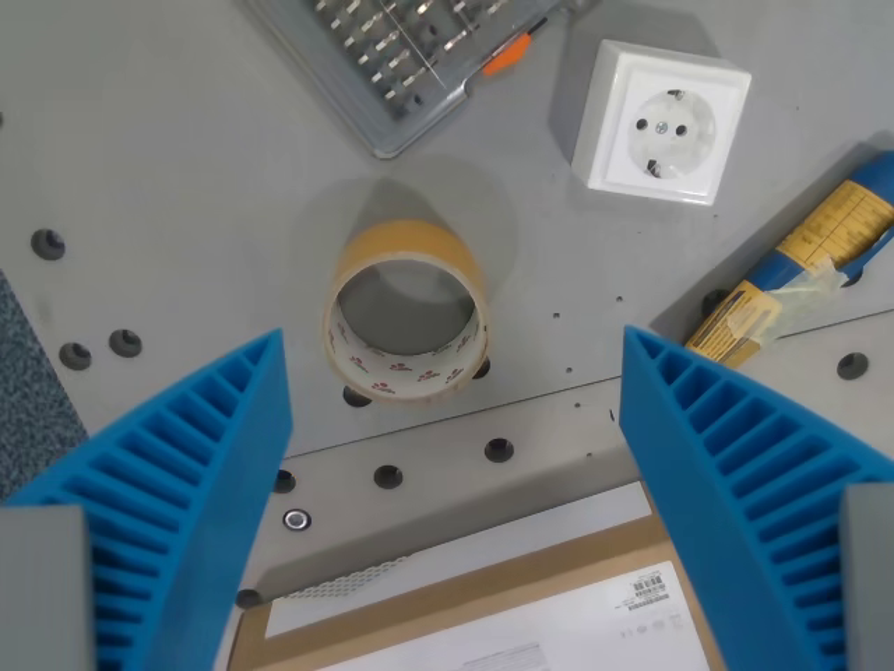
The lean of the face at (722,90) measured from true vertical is 86 degrees.
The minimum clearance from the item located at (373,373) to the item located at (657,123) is 6.7 cm.
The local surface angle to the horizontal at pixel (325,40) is 1 degree.
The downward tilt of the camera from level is 64 degrees.
